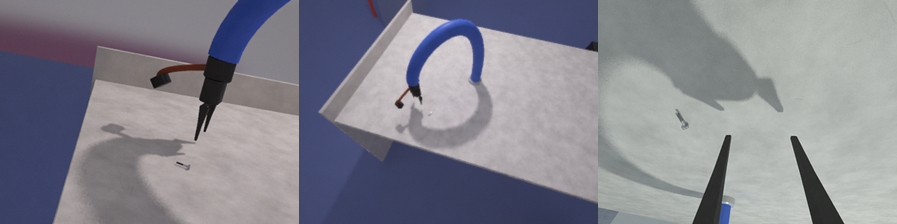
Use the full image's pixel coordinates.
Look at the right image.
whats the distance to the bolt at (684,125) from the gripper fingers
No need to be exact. About 11 centimetres.
